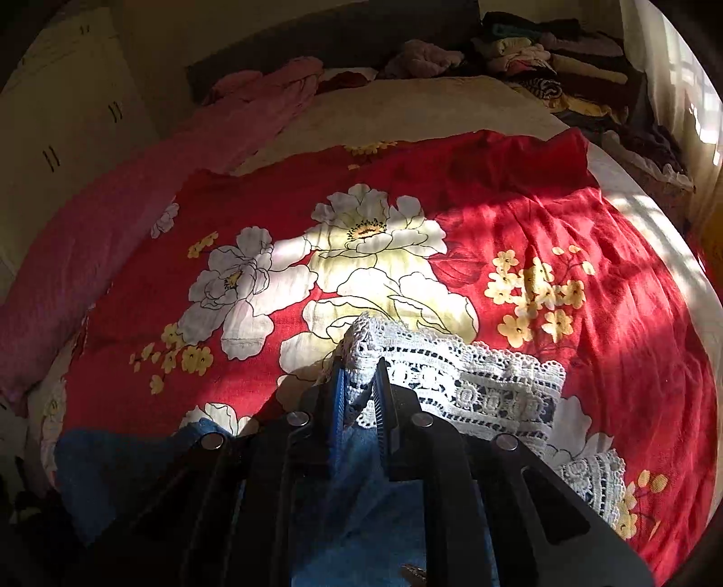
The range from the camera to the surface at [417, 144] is 33 cm.
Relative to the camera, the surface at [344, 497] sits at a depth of 12 cm.
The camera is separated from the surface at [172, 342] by 24 cm.
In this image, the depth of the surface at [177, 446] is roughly 14 cm.
